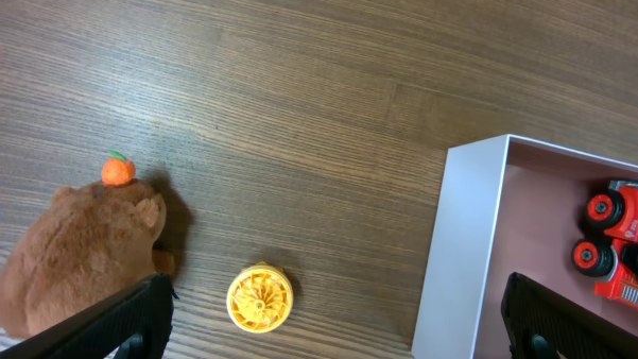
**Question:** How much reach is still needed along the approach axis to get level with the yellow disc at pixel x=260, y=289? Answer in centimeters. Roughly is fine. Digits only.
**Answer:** 13

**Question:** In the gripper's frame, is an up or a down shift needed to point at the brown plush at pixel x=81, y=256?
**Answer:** down

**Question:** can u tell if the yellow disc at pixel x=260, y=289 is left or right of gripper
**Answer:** left

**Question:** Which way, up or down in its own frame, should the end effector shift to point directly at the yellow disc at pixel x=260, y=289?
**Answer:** down

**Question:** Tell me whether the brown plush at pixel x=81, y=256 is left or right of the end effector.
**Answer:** left

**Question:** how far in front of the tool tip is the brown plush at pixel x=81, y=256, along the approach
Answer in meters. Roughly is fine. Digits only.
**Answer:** 0.09

